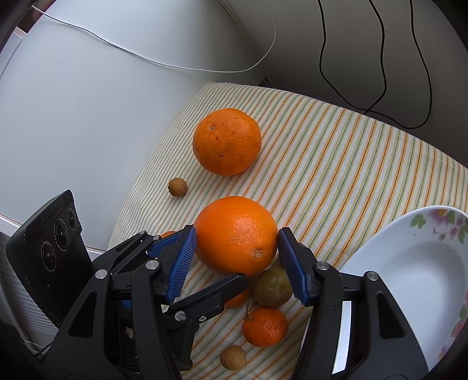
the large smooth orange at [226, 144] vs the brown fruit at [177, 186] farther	brown fruit
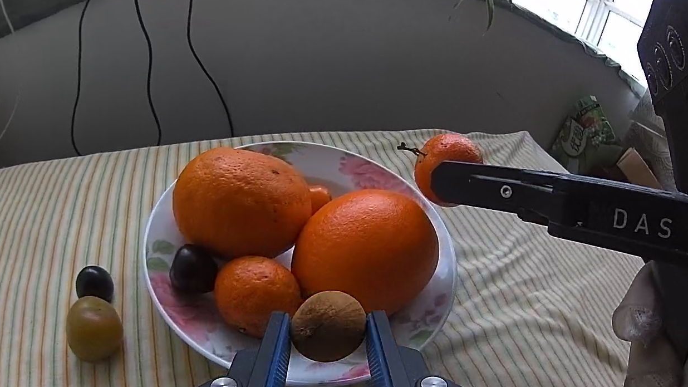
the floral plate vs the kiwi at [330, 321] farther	floral plate
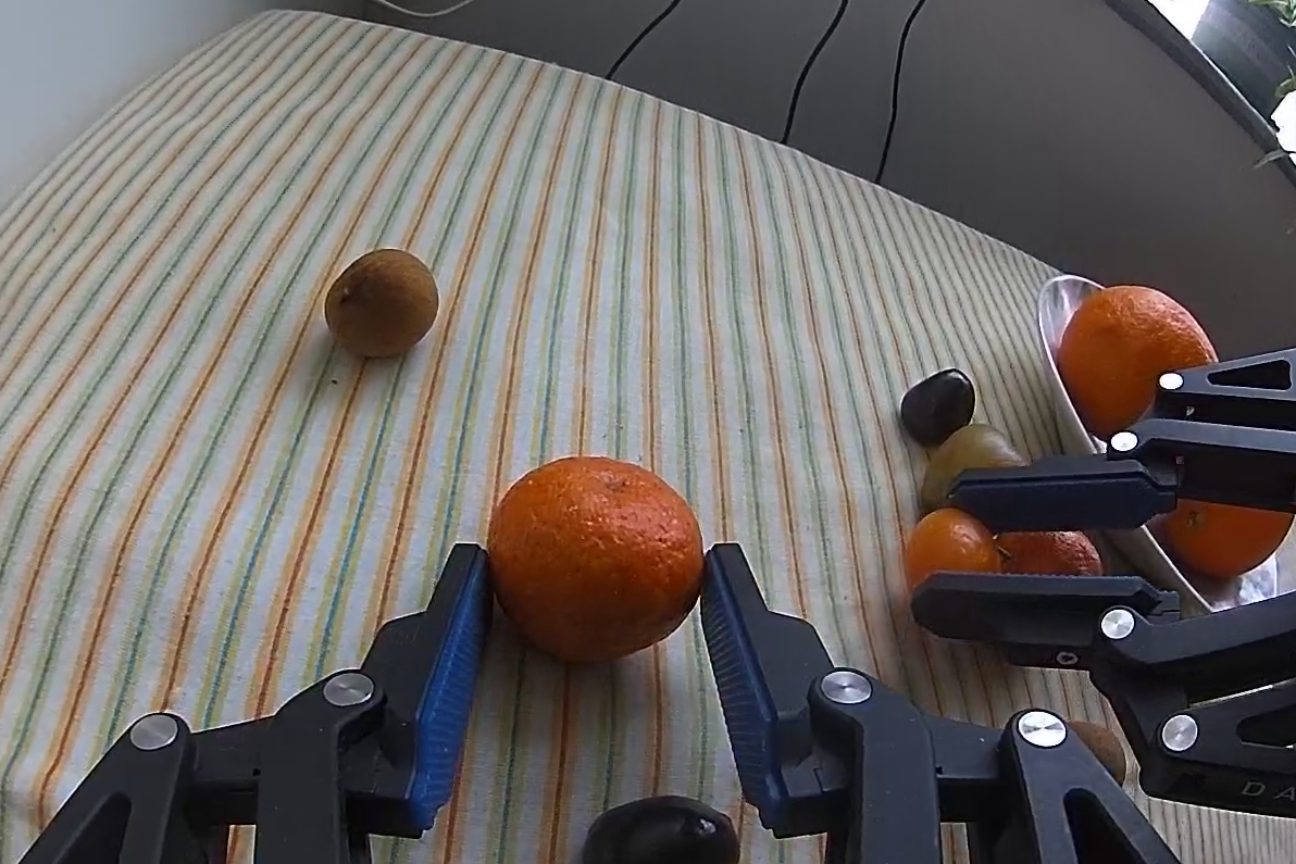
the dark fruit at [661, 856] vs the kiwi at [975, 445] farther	kiwi
